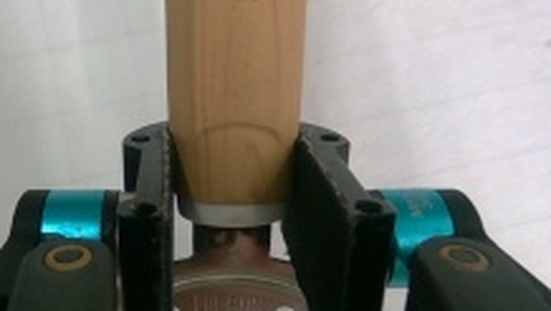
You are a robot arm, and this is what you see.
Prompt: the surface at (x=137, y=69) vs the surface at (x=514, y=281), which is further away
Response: surface at (x=137, y=69)

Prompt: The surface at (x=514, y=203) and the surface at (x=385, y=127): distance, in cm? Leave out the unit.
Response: 4.2

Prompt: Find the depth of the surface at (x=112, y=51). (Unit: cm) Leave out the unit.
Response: 15.8

